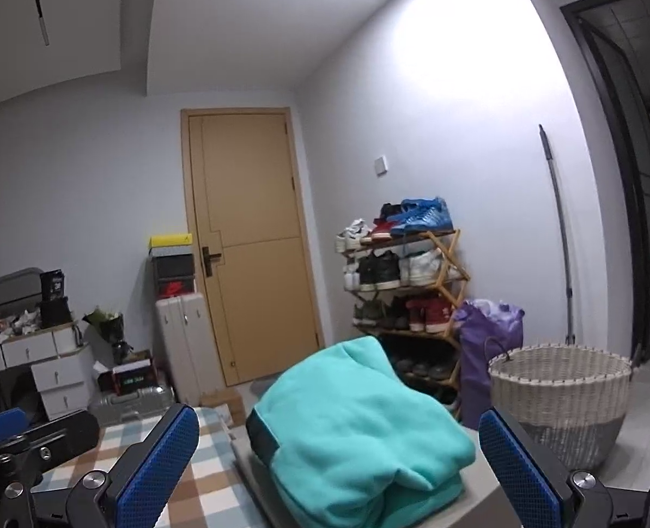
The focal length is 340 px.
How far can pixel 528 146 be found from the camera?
3.478 feet

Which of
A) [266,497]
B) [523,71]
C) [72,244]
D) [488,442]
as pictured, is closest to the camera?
[488,442]

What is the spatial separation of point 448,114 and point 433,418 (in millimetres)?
1431

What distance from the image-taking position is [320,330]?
105.64 inches

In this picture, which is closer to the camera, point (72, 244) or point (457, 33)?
point (457, 33)

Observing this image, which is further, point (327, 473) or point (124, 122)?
point (124, 122)

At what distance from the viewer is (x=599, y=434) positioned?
1.939 feet

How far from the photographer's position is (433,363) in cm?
140.0

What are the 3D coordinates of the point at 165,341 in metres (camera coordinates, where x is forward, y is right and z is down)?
(1.667, -0.882, 0.404)

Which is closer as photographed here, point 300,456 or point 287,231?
point 300,456

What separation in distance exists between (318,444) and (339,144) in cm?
220.6

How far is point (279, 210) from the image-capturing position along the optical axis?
2660 mm

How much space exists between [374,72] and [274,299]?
176.0 centimetres

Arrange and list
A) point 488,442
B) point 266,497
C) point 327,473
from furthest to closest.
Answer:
point 266,497, point 327,473, point 488,442

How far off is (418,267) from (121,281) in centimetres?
187.6

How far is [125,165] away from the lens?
2.068 m

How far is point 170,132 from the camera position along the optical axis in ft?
7.408

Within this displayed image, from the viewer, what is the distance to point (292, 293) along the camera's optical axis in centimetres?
261.6

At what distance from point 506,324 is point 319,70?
7.602 feet

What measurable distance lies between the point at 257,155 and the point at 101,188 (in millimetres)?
1255

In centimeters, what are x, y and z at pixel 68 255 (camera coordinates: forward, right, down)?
(180.2, -174.5, -12.7)

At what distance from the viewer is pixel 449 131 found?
1400mm

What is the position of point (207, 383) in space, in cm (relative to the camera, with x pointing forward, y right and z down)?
(176.5, -68.8, 67.2)
